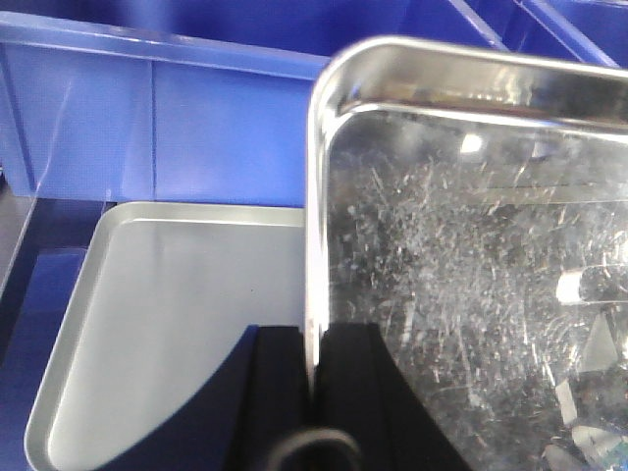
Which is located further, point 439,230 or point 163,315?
point 163,315

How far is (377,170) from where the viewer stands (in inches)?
6.43

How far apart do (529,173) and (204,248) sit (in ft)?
0.986

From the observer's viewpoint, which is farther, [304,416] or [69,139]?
[69,139]

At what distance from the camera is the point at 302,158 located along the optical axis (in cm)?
41.6

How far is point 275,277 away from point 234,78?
167 mm

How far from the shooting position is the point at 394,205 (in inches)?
6.38

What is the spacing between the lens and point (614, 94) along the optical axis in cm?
17.9

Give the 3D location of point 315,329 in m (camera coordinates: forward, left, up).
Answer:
(0.107, -0.003, -0.026)

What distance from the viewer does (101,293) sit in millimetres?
373

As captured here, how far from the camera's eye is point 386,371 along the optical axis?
0.297 ft

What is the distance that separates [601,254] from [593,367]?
0.135 feet

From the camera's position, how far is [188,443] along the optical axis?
6.6 centimetres

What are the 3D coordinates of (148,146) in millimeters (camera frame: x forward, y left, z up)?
(388, 123, 52)

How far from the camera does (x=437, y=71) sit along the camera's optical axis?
160 mm

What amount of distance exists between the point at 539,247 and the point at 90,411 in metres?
0.284

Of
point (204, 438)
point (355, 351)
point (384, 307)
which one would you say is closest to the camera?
point (204, 438)

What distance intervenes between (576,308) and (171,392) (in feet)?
0.839

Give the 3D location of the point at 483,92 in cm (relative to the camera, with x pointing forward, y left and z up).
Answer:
(17.1, -6.3, 4.2)

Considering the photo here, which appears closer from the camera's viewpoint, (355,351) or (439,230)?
(355,351)

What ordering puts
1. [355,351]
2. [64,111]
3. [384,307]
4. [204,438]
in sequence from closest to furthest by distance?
[204,438], [355,351], [384,307], [64,111]

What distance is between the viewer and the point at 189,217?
438mm

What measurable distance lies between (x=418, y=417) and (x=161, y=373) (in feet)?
0.958
